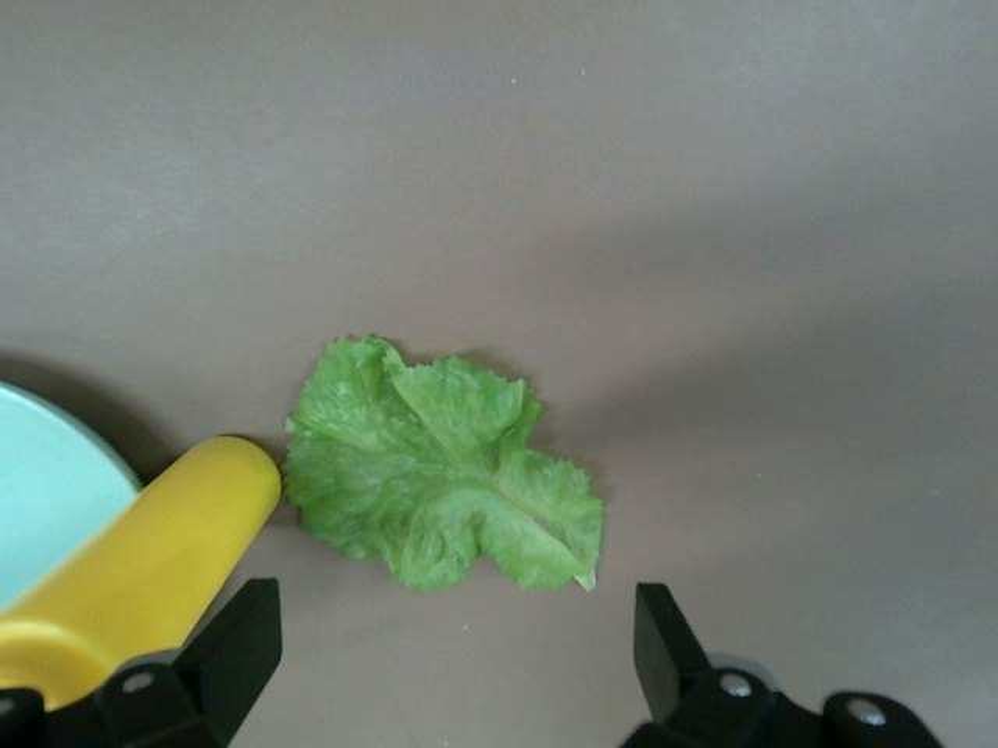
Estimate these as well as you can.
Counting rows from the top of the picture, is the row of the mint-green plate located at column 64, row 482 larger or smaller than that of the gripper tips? The row number is smaller for the mint-green plate located at column 64, row 482.
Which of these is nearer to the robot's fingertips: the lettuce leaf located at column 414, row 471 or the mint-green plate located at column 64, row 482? That's the lettuce leaf.
